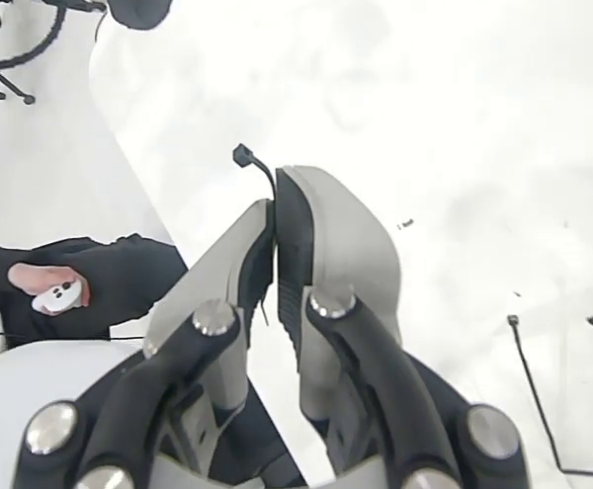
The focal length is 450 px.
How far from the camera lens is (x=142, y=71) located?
0.481m

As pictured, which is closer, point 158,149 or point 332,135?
point 332,135

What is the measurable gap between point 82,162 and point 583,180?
6.984ft

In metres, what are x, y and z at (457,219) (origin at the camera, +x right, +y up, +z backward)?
(0.100, 0.018, -0.280)

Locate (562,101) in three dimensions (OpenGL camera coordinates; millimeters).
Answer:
(145, 80, -239)

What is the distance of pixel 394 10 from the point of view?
0.291 metres

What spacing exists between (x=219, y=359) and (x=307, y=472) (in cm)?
32.9

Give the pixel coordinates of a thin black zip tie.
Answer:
[244,155]

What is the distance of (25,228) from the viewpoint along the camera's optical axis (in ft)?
7.964

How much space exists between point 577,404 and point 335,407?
0.220 metres

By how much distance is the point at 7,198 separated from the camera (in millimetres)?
2580

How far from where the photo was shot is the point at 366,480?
6.8 cm

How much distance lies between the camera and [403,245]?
304 millimetres

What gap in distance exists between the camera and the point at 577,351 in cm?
24.9

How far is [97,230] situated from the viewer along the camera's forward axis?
6.302ft

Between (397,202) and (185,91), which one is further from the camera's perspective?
(185,91)

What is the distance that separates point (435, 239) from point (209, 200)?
8.87 inches

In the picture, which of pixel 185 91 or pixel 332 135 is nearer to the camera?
pixel 332 135
